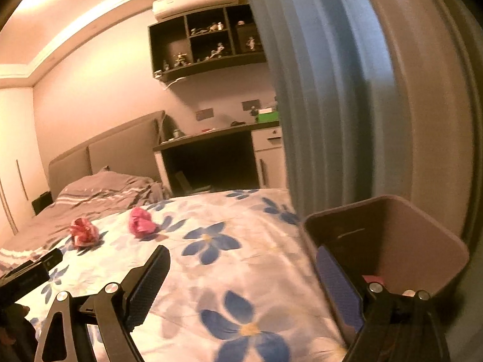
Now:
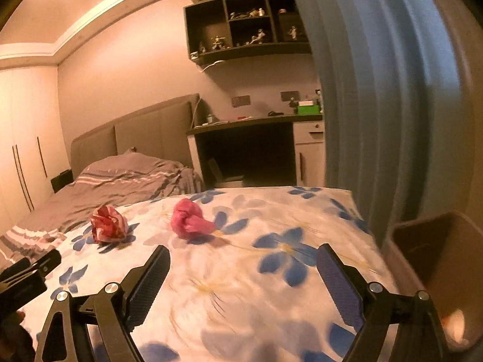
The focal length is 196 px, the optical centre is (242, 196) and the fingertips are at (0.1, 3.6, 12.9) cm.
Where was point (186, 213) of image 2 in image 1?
[137, 218]
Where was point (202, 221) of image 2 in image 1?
[150, 223]
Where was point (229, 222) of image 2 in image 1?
[173, 223]
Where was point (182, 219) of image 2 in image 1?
[135, 222]
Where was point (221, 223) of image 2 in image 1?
[167, 225]
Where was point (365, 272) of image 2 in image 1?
[275, 256]
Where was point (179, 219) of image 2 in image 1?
[133, 223]
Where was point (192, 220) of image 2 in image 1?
[141, 222]
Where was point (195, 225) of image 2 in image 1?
[144, 226]
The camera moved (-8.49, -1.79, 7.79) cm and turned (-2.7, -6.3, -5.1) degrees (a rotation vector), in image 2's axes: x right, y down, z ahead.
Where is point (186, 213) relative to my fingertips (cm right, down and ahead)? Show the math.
Match in image 1: (137, 218)
Lens distortion: too large to triangulate
Depth by eye ≈ 30.0 cm
Right of the camera ≈ -8.9 cm
Down from the camera ≈ 2.6 cm
From the fingertips = (right, down, depth) - fingertips = (-8.9, 2.6, 30.0) - (0.1, 3.6, 12.9) = (-9.0, -1.0, 17.1) cm
Between the fingers? no
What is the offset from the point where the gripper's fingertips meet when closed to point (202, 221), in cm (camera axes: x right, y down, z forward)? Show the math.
Match in image 1: (150, 223)
Lens distortion: too large to triangulate
Depth by eye ≈ 29.4 cm
Right of the camera ≈ -6.1 cm
Down from the camera ≈ 3.9 cm
From the fingertips = (right, down, depth) - fingertips = (-6.1, 3.9, 29.4) - (0.1, 3.6, 12.9) = (-6.2, 0.3, 16.5) cm
Between the fingers? no
